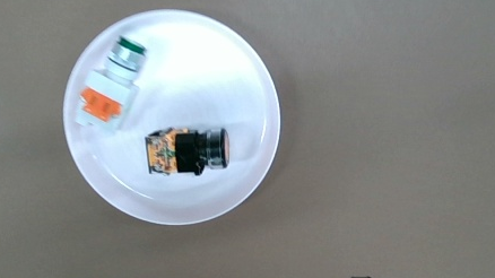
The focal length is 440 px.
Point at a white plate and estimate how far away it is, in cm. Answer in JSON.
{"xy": [203, 80], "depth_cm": 38.0}
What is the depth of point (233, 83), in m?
0.379
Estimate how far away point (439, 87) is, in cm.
37.9
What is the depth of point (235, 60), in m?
0.375
